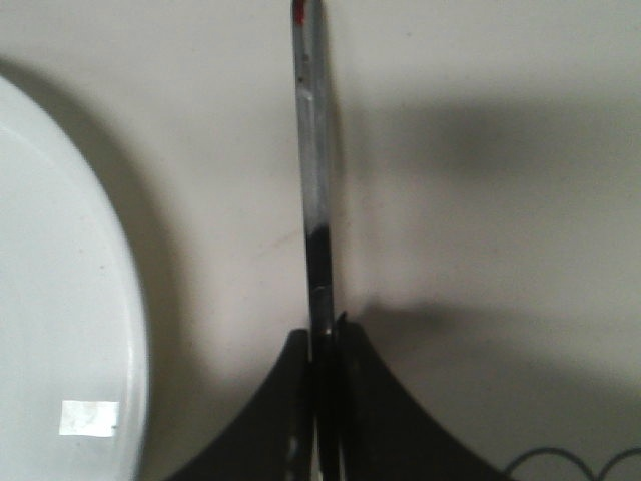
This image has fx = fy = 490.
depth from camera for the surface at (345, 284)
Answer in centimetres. 13.1 centimetres.
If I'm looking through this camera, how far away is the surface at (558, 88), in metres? 0.133 metres.
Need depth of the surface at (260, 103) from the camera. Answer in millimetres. 140 millimetres.
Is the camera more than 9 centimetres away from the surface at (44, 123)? Yep.
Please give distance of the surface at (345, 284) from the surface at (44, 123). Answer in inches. 3.4 inches.
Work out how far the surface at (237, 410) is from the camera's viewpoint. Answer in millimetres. 130 millimetres.
